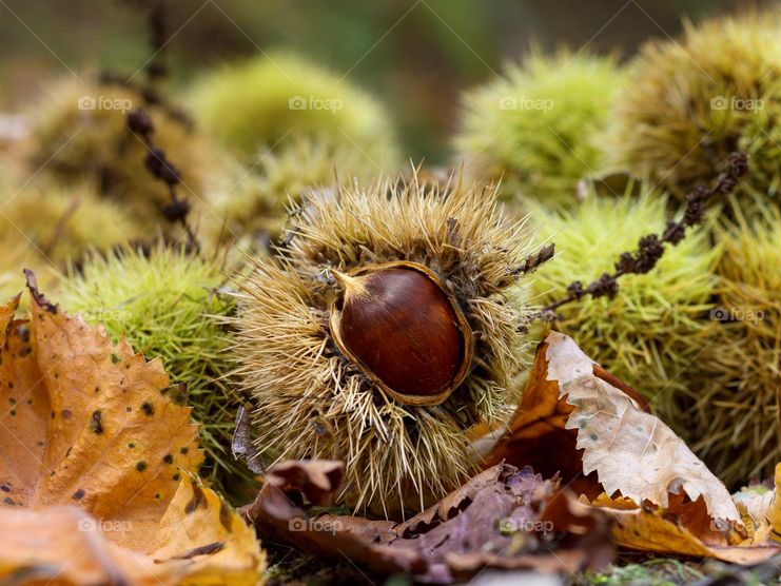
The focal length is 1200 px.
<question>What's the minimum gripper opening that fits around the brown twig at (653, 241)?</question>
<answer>Approximately 0.5 cm.</answer>
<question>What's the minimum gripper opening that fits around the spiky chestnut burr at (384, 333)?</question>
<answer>Approximately 6.1 cm.</answer>
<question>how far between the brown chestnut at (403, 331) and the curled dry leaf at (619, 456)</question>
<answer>They're about 4.6 cm apart.</answer>
